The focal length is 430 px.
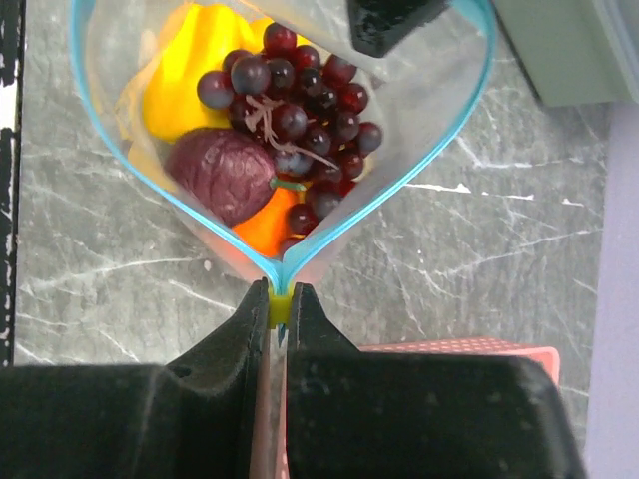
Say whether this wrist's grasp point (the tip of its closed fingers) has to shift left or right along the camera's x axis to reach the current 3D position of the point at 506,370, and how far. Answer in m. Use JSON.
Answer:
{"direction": "right", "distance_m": 0.026}

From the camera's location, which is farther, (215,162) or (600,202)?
(600,202)

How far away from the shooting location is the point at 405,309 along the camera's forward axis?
0.461 m

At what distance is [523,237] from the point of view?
1.799 feet

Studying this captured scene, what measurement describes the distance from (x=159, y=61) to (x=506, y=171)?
0.422 m

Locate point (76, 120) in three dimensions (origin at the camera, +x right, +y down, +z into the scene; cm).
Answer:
(-17.4, -8.5, 30.1)

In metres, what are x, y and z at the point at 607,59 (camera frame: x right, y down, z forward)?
(0.290, -0.182, 0.443)

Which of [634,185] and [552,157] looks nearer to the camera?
[552,157]

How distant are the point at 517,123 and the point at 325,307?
33.2 centimetres

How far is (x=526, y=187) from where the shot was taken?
1.790ft

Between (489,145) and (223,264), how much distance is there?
34.1cm

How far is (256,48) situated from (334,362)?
0.257m

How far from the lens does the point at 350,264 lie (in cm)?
42.4

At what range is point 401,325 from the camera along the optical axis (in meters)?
0.460

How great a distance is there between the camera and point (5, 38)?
0.278 meters

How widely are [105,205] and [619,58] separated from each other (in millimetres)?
492

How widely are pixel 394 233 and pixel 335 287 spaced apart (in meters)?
0.087

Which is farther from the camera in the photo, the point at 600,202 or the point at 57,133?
the point at 600,202

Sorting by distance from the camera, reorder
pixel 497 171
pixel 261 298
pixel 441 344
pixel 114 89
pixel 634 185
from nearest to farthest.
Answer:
pixel 261 298 → pixel 114 89 → pixel 441 344 → pixel 497 171 → pixel 634 185

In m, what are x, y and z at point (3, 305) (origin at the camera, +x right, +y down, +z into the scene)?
(-0.216, 0.045, 0.286)

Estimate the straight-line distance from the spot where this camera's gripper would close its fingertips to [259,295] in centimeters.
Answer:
2.6

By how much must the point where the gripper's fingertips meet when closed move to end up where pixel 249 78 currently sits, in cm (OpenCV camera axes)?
(-2.5, -10.2, 7.5)

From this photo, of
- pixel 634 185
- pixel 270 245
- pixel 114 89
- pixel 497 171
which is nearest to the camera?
pixel 270 245

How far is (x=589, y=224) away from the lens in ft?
2.022

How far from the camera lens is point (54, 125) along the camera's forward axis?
295mm

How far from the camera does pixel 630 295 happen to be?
607 millimetres

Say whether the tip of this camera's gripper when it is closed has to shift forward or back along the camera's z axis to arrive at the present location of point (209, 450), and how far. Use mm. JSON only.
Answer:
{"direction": "back", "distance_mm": 100}
